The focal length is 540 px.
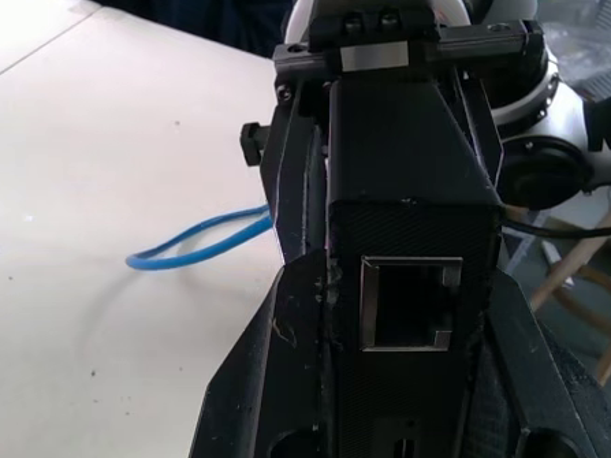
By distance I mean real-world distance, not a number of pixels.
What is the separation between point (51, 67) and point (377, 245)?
1.671 ft

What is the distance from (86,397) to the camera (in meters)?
0.240

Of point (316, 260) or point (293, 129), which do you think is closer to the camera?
point (316, 260)

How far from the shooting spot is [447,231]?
66mm

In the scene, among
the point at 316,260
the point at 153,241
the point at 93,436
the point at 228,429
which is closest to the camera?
the point at 228,429

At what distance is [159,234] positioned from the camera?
0.343 metres

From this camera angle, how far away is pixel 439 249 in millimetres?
67

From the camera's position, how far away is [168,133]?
46.0 centimetres

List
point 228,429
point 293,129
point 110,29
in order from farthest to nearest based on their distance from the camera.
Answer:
point 110,29 > point 293,129 > point 228,429

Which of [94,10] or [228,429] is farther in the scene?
[94,10]

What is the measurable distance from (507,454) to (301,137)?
0.101 m

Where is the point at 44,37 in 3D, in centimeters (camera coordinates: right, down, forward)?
(-25.9, -19.1, 54.2)

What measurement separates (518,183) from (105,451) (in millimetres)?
248

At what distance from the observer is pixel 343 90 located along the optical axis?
0.103m

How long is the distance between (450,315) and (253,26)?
78.2 cm

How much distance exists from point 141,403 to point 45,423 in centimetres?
3.9

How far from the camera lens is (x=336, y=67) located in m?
0.142

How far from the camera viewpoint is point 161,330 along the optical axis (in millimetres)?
283

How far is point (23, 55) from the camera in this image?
496mm

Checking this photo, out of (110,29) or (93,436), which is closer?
(93,436)

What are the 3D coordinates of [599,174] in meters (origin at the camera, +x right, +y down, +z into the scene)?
(0.169, -0.031, 0.300)

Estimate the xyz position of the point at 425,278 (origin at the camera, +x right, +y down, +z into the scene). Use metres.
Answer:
(0.016, 0.006, 0.069)

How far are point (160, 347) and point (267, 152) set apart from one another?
6.41 inches
